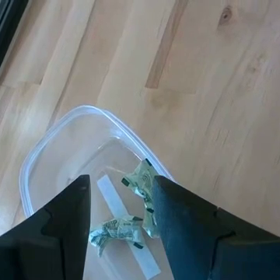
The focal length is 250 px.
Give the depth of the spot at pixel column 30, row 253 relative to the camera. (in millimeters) 37 mm.
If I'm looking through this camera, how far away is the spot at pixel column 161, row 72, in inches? 8.3 in.
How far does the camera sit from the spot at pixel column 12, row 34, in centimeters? 31.6 cm.
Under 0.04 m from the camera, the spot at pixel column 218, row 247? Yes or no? No.
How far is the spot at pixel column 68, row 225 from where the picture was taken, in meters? 0.062 m.
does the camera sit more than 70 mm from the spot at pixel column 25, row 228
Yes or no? No.
